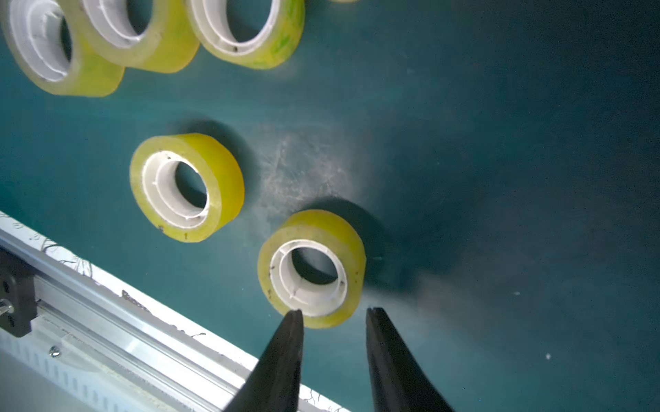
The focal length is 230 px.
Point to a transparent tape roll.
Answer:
(314, 223)

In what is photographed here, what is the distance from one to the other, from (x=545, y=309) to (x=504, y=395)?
49 millimetres

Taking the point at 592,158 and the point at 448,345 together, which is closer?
the point at 592,158

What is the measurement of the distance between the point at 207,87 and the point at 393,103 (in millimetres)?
86

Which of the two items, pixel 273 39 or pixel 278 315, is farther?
pixel 278 315

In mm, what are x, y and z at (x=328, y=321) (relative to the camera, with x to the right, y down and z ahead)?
(0, 51, 104)

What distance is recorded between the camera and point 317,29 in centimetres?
9.3

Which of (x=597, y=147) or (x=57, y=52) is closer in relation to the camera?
(x=597, y=147)

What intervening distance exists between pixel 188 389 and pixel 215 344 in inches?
2.01

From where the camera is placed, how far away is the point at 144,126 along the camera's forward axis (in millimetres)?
122

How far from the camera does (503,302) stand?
0.340 feet

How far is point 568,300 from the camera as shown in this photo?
0.10m

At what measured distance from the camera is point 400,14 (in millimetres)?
86

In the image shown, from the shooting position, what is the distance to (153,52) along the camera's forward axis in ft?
0.31

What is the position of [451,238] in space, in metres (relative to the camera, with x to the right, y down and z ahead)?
(0.055, 0.016, 0.102)

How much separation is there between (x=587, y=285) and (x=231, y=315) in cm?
17.5

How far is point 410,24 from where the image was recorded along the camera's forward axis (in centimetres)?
8.6

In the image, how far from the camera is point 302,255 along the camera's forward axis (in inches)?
4.71
